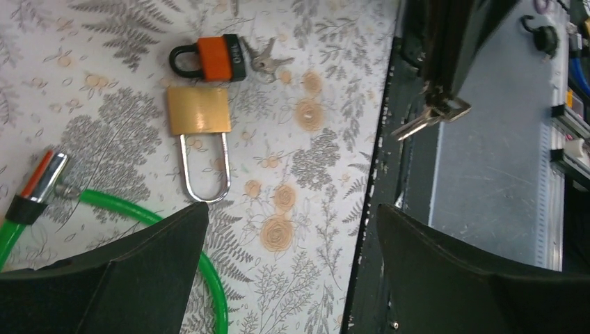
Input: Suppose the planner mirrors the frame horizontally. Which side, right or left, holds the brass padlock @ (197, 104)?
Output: right
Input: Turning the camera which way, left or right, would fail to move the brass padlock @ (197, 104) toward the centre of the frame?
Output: right
